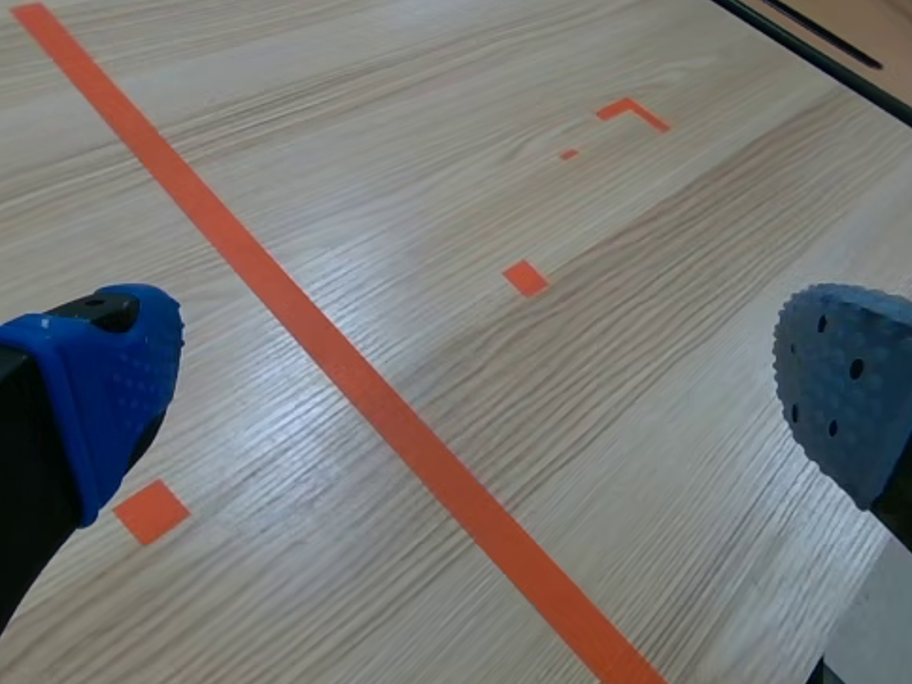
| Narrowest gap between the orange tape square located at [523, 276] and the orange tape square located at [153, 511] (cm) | 19.8 |
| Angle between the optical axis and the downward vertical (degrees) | 39 |
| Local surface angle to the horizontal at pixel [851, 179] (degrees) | 0 |
